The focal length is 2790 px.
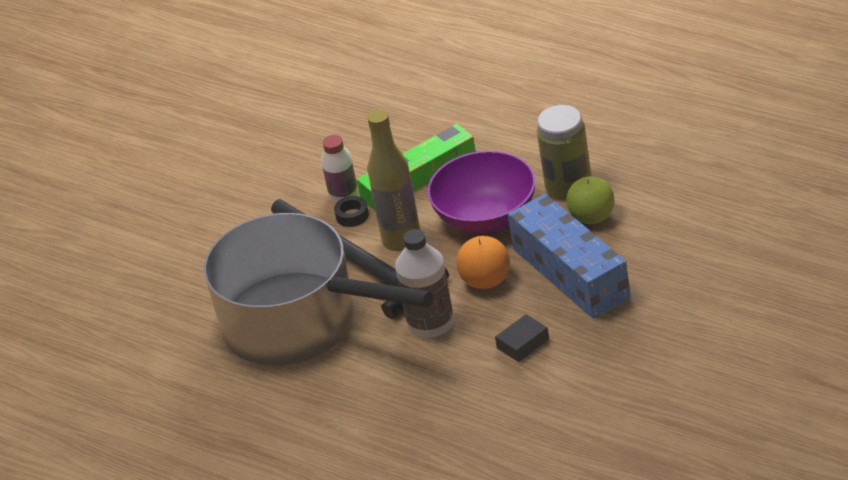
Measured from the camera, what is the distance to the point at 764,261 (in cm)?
395.3

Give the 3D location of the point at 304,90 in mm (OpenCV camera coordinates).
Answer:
(-189, -237, 4410)

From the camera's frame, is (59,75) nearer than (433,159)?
No

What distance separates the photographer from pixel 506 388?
3.832 m

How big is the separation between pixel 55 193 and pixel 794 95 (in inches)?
45.02

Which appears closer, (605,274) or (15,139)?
(605,274)

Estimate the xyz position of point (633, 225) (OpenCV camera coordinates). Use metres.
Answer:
(0.305, -0.021, 4.052)

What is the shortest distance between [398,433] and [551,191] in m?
0.513

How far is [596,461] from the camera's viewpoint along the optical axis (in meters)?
3.702

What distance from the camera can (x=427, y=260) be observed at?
3859 mm

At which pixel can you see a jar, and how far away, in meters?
(562, 149), 4.048 meters

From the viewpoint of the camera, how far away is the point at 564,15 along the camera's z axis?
4462mm

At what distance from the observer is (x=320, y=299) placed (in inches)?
152.83

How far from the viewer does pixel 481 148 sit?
4.236 metres

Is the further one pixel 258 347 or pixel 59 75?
pixel 59 75

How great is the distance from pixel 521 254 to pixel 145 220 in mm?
597

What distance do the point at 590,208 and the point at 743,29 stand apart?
0.516 meters

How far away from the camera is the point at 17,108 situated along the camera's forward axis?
176.49 inches
